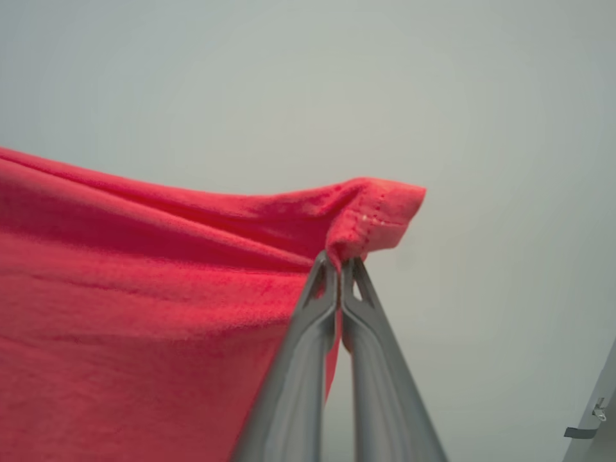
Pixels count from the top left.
Where along the depth axis is the spot at pixel <117, 86>, counting from the camera? Use inches.
17.9in.

Which is nearer to the camera, would you say: the spot at pixel <15, 79> or the spot at pixel <362, 75>?
The spot at pixel <362, 75>.

Compare the spot at pixel <432, 117> with the spot at pixel <516, 370>: which one is closer to the camera?
The spot at pixel <432, 117>.

Where along the depth axis is the spot at pixel <557, 144>, counting from the camera? Use inches.
13.0in.

Distance of the spot at pixel <396, 47> from camera < 20in? (Y/N)
Y.

Report the point-to-point distance between the spot at pixel <557, 144> and the spot at pixel <432, 117>. Use inches.
5.6in.

